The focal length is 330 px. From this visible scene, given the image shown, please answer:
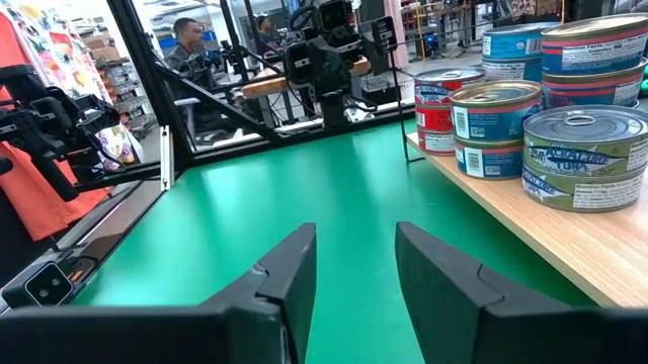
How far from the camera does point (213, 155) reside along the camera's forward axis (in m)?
0.830

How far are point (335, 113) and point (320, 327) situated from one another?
0.548 meters

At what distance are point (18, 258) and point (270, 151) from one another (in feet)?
12.407

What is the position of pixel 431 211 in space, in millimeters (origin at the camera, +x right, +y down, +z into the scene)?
(128, 36, 390)

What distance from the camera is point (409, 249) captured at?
0.091 meters

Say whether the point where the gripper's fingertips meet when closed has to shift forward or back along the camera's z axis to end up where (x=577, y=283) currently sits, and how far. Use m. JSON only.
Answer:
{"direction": "forward", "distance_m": 0.106}

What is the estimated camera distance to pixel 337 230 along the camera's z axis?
0.399m

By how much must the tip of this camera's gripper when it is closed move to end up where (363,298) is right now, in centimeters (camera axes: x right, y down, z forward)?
(2.5, 8.6, 18.2)

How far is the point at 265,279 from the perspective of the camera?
0.068 meters

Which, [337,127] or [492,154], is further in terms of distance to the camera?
[337,127]

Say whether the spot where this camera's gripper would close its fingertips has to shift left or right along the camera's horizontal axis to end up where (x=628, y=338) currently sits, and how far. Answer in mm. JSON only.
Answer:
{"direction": "right", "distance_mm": 22}

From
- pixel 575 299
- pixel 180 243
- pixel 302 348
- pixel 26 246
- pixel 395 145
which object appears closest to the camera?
pixel 302 348

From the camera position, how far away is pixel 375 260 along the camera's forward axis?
333 millimetres

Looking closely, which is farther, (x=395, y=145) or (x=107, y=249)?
(x=395, y=145)

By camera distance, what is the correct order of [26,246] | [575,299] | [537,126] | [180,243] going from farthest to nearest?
[26,246]
[180,243]
[537,126]
[575,299]

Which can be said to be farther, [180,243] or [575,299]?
[180,243]

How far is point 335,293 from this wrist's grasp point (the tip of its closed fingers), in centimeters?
21.5

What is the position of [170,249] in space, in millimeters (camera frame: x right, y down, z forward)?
(-217, 96, 466)

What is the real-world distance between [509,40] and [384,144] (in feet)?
0.963

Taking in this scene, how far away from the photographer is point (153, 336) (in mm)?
36

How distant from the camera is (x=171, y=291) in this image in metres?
0.370

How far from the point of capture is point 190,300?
35.0 centimetres

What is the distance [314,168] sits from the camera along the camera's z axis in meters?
0.624

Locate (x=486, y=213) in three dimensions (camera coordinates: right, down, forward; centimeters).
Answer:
(18.1, 3.6, 36.5)

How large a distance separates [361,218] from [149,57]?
2.087 ft

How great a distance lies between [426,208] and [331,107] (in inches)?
16.07

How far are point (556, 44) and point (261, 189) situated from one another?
460mm
